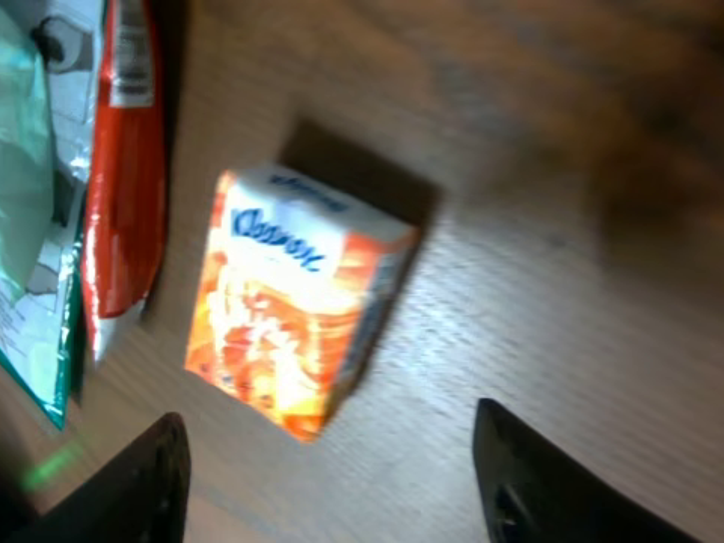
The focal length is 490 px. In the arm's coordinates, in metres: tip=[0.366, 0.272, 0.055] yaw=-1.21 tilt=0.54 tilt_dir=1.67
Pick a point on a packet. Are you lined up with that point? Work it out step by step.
Packet: at (305, 255)
Spot straight below the gripper: (428, 330)
Gap right in the picture ≈ -0.025 m
Gap up in the picture ≈ 0.027 m
Picture right, in the arm's axes = (cos(yaw), sin(yaw)) = (cos(-1.21), sin(-1.21)) = (0.353, -0.936)
Picture up, in the arm's axes = (-sin(yaw), cos(yaw)) = (0.936, 0.353)
Move = gap right · picture right + gap up · picture up = -0.025 · (0.353, -0.936) + 0.027 · (0.936, 0.353) = (0.016, 0.033) m
Goal = tip + move = (0.366, 0.272) + (0.016, 0.033) = (0.382, 0.305) m
Length of the move = √(0.016² + 0.033²) = 0.037 m
Lined up (within 0.02 m)? 0.037 ≥ 0.02, so no
